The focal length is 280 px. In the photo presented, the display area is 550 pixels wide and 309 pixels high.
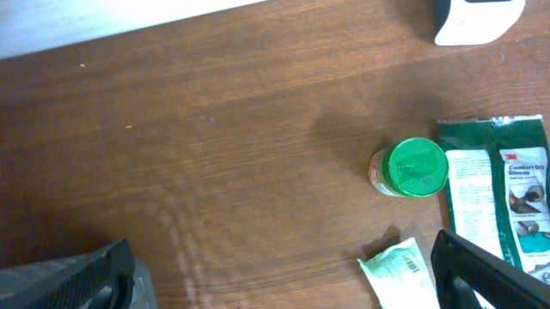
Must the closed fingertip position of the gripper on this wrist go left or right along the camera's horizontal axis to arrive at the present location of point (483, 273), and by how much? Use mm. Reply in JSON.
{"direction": "right", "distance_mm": 52}

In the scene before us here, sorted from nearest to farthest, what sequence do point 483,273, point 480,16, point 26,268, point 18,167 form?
point 483,273 < point 480,16 < point 26,268 < point 18,167

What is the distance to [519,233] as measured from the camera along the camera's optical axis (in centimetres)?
35.0

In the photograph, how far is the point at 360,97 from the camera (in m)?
0.41

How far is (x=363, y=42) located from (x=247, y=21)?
18.0 centimetres

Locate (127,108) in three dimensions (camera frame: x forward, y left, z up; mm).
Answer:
(422, 225, 71)

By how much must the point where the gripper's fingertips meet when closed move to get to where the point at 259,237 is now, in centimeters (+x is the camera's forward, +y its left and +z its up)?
(29.1, 2.2, -8.0)

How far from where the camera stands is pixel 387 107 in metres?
0.40

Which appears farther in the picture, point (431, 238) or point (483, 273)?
point (431, 238)

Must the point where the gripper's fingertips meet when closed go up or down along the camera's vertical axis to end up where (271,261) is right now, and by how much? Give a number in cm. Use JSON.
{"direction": "down", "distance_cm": 11.2}

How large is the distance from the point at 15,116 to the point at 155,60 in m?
0.24

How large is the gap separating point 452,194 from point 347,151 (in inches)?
5.75

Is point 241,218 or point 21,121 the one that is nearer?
point 241,218

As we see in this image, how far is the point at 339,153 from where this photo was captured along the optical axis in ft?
1.30

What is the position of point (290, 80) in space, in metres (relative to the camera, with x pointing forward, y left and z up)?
(0.414, -0.023, 0.111)

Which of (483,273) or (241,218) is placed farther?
(241,218)

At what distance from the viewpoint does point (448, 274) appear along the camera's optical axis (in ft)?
0.26

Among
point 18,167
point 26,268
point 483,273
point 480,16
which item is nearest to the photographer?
point 483,273

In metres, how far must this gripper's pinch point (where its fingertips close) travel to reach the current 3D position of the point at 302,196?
0.30

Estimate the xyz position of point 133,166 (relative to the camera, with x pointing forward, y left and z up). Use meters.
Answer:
(0.410, 0.209, -0.016)

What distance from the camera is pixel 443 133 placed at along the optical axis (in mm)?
383

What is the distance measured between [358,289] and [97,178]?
0.40 metres

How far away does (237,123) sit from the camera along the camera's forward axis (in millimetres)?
409

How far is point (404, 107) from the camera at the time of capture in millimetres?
399

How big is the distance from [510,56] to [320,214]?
0.36m

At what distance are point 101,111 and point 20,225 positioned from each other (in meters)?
0.20

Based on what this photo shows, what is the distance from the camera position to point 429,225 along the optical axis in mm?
376
